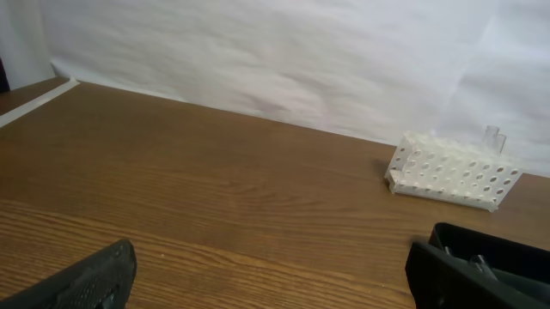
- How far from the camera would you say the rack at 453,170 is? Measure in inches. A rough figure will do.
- 17 inches
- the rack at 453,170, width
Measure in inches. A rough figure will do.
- 4 inches
